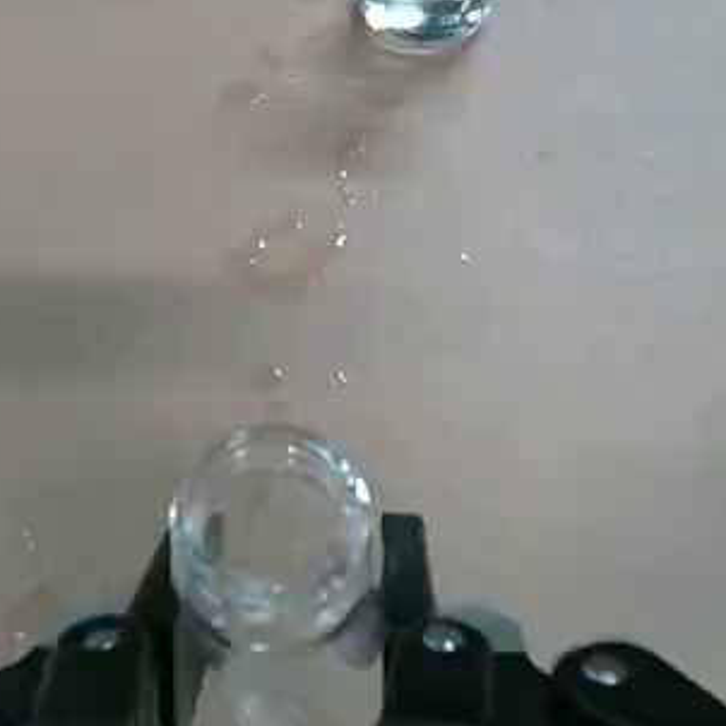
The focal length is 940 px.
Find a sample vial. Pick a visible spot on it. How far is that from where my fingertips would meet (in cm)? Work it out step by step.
Where the fingertips would meet: at (300, 563), depth ≈ 15.6 cm
Sample vial: at (275, 518), depth ≈ 14.6 cm
Ahead = object depth − fingertip depth = 14.6 − 15.6 = -1.0 cm
Right of the fingertips ≈ -0.3 cm
Down from the fingertips ≈ -1.0 cm
Total distance = √(ahead² + right² + down²) = √((-1.0)² + (-0.3)² + (-1.0)²) = 1.4 cm
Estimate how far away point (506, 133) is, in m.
0.36
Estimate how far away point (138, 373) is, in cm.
30.8
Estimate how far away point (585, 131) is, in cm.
35.9
